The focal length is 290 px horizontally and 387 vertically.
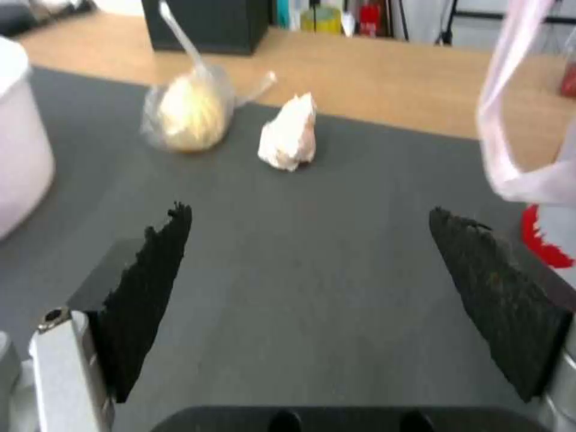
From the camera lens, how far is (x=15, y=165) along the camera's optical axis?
0.28m

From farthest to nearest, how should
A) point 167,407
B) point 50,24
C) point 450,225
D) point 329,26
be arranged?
point 329,26 → point 50,24 → point 167,407 → point 450,225

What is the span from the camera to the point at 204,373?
205mm

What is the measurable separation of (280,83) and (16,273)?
372 mm

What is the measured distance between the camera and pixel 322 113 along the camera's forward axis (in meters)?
0.41

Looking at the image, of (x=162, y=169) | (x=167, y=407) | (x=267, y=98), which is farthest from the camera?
(x=267, y=98)

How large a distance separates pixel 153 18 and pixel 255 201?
1.354 feet

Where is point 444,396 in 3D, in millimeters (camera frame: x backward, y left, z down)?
(-193, -104, 91)

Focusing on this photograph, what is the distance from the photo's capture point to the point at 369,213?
292mm

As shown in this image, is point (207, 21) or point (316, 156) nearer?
point (316, 156)

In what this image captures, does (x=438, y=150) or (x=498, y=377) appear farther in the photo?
(x=438, y=150)

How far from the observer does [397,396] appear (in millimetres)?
194

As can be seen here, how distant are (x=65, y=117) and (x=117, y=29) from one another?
32.8 centimetres

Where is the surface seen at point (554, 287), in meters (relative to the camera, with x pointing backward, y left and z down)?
(-0.078, -0.071, 0.014)

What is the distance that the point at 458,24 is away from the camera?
2538mm

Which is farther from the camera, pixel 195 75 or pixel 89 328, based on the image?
pixel 195 75

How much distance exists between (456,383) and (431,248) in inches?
3.70

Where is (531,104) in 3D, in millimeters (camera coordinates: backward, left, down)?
(-428, -360, -124)

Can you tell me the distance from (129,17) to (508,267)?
0.86 m

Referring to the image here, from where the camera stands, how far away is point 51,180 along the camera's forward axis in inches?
12.99

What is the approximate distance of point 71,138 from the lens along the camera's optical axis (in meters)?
0.38

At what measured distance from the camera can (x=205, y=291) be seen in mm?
244

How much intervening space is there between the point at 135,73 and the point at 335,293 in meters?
0.48
